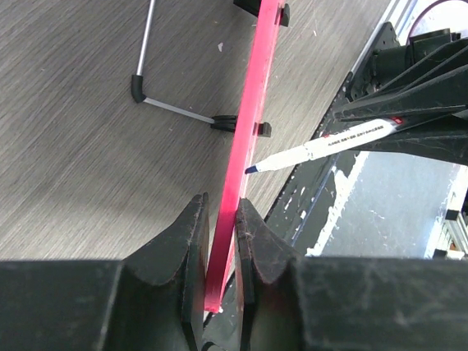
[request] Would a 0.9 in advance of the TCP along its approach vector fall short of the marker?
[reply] yes
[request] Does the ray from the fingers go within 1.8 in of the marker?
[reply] no
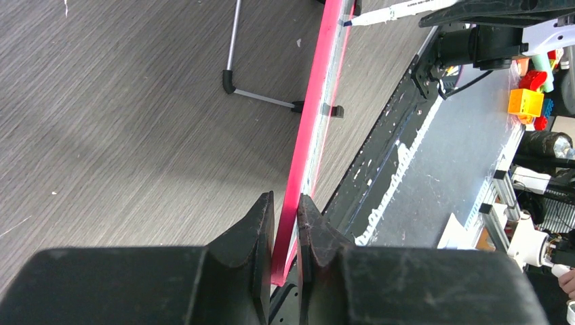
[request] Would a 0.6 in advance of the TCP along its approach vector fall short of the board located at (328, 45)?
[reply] yes
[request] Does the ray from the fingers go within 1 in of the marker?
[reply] no
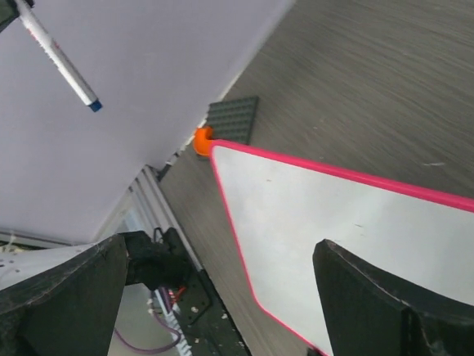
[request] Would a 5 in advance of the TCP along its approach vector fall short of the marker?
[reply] yes
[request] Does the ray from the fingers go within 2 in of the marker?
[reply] no
